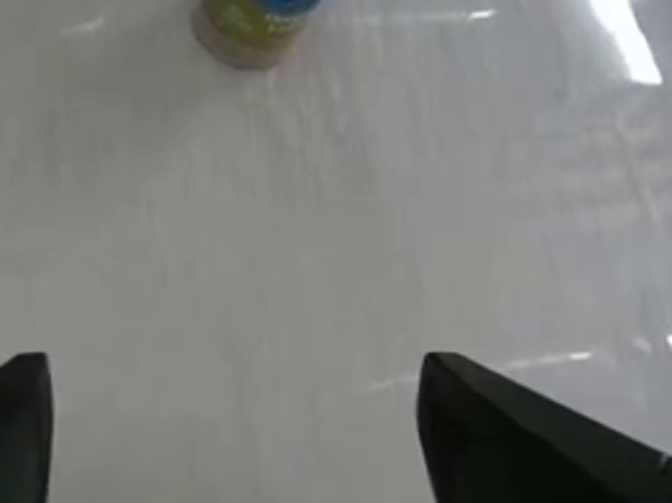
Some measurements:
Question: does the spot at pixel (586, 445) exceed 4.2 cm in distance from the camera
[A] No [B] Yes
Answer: [B]

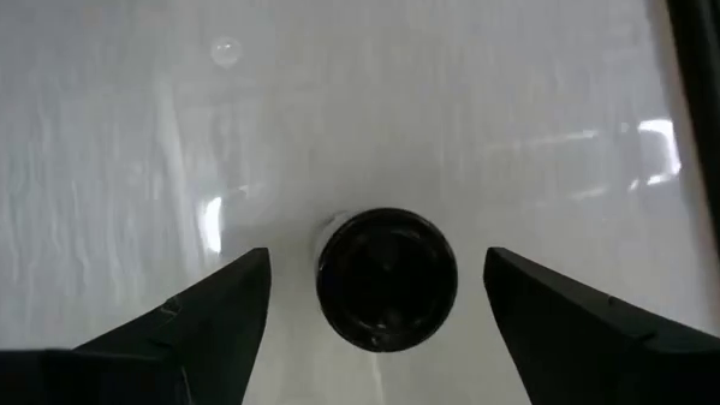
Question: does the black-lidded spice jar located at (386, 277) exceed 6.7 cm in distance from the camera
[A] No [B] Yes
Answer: [B]

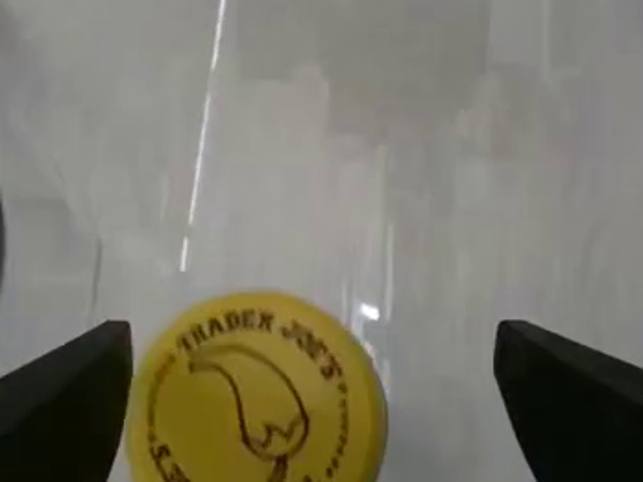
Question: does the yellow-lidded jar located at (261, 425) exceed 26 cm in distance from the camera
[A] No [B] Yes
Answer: [A]

